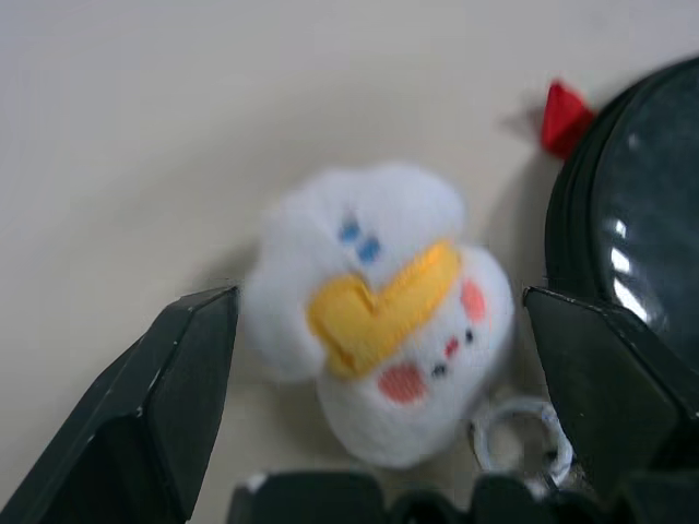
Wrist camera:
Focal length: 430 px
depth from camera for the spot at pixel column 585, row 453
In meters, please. Looks like 0.080 meters.
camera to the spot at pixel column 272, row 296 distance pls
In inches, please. Close to 3.8 inches.
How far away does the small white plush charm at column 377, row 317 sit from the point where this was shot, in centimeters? The small white plush charm at column 377, row 317 sits about 9.4 centimeters away.
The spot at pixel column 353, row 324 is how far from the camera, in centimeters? 9.4 centimeters.
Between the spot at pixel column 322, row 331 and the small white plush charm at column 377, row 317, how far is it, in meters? Estimated: 0.012 meters.
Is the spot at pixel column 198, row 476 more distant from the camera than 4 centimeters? Yes
